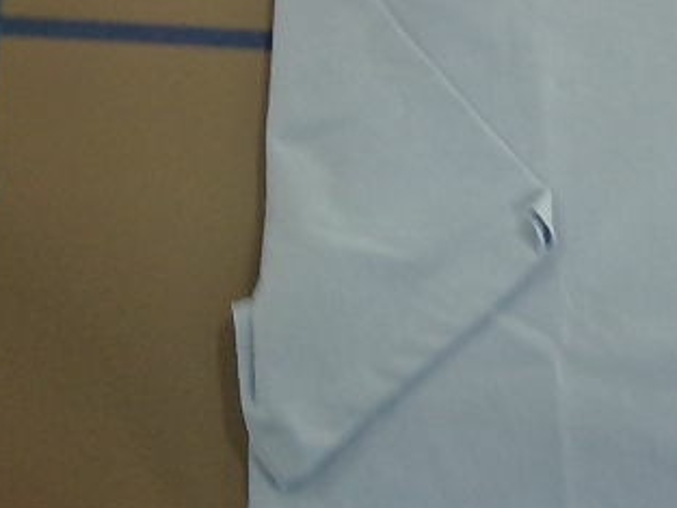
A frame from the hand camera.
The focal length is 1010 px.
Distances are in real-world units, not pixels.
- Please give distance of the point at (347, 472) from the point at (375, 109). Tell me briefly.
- The distance is about 16.9 cm.
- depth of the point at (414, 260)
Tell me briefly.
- Its depth is about 46.5 cm.
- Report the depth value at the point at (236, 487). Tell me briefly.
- Roughly 44.0 cm.
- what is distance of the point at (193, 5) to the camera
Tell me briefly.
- 48.8 cm.
